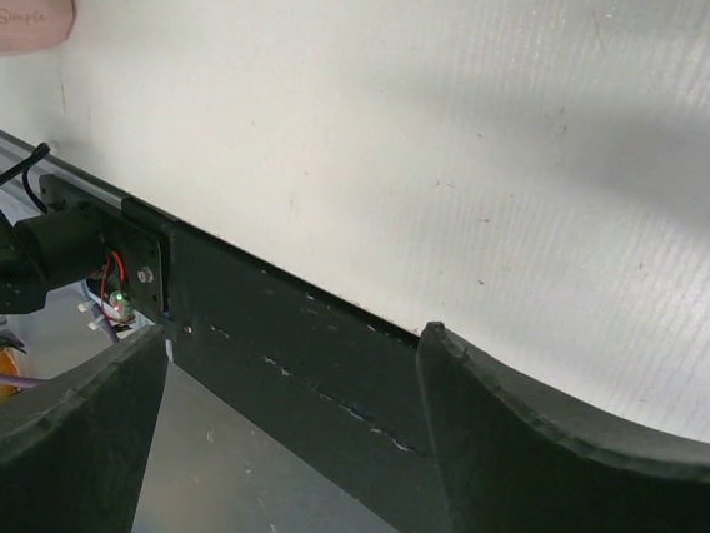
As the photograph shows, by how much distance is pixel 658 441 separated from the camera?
0.253 ft

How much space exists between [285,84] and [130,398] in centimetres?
21.3

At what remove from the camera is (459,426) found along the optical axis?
0.117 meters

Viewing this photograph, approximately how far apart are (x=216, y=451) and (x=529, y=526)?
0.407 m

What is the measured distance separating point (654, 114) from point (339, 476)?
271 mm

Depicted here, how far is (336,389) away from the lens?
1.090 feet

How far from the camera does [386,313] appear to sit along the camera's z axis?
0.946ft

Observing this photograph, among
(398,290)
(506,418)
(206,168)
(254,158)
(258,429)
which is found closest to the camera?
(506,418)

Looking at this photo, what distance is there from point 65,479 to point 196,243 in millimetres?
308

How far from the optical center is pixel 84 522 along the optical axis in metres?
0.087

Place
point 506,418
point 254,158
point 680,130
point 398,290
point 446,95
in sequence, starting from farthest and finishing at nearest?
point 254,158
point 398,290
point 446,95
point 680,130
point 506,418

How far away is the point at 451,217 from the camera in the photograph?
0.250 metres

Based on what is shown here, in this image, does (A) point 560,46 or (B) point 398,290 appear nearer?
(A) point 560,46

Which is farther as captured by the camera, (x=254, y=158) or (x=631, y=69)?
(x=254, y=158)

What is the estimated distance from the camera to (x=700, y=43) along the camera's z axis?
7.12 inches

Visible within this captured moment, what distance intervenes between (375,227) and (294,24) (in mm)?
110

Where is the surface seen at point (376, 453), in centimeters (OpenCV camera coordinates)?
(1.2, 11.2, 32.5)

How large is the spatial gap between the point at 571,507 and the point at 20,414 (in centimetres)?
8.1

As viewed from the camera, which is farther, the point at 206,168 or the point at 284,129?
the point at 206,168

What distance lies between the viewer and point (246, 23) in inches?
11.34

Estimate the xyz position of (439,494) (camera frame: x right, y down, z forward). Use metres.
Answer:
(0.046, 0.127, 0.304)

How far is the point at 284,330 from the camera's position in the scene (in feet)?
1.135

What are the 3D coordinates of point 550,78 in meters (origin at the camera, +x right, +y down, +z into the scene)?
(0.072, -0.070, 0.209)
